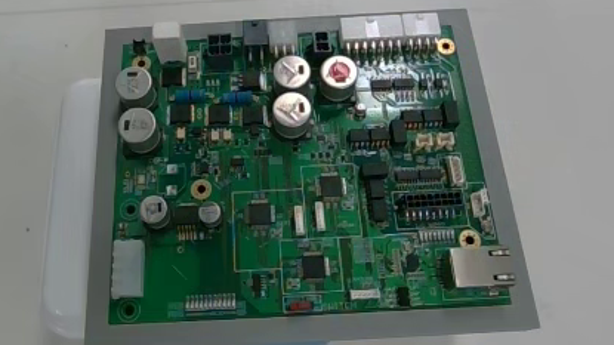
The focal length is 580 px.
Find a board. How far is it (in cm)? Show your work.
Pixel: (392, 190)
Endpoints: (116, 175), (481, 164)
Apparent span = √((481 − 116)² + (175 − 164)²) = 365 px
Actual span ≈ 16.9 cm
Distance = focal length × actual span ÷ apparent span = 580 × 16.9 ÷ 365 = 26.9 cm
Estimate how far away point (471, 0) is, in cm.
47.6
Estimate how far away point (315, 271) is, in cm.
25.0
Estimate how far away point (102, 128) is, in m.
0.28
